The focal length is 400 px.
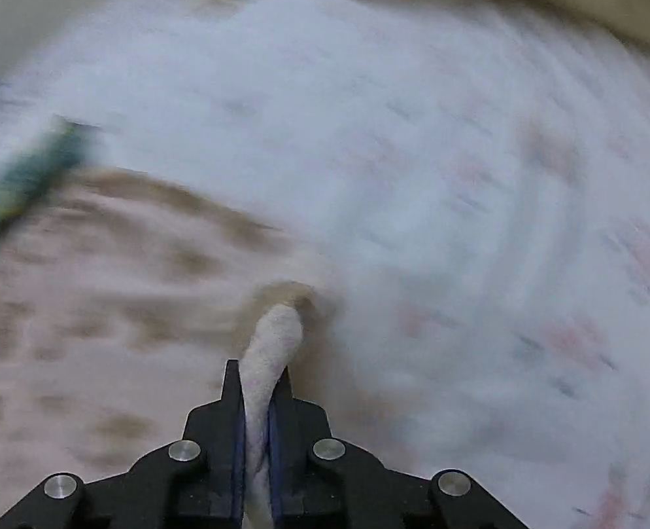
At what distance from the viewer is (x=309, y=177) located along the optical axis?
11.58 inches

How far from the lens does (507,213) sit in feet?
0.760

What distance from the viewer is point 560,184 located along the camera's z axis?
0.761 ft

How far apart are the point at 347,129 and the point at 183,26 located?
0.480 meters

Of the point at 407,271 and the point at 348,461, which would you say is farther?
the point at 407,271

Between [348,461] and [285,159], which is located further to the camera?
[285,159]

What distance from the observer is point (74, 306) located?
29.4cm

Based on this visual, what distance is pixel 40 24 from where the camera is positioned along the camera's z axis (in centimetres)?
101.9

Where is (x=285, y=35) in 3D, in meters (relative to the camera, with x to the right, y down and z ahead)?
(-0.039, -0.283, 0.441)

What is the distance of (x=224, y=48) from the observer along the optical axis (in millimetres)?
468

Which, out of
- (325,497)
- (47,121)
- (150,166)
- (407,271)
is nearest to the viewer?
(325,497)

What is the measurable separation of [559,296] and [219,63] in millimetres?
446

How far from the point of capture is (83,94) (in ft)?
1.813

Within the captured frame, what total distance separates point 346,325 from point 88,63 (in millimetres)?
795

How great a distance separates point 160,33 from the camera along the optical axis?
60.0 cm

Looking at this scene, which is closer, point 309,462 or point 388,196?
point 309,462

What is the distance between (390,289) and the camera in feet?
0.748

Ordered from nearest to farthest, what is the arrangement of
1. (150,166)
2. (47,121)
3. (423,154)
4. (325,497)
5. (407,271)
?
(325,497) < (407,271) < (423,154) < (150,166) < (47,121)

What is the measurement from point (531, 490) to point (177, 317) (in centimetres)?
23.5

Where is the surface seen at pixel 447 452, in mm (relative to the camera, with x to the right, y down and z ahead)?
(61, 87, 169)

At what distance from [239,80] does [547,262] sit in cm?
35.8

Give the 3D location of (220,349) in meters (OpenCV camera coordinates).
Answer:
(-0.063, 0.052, 0.236)

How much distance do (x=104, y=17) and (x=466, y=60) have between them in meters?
1.091
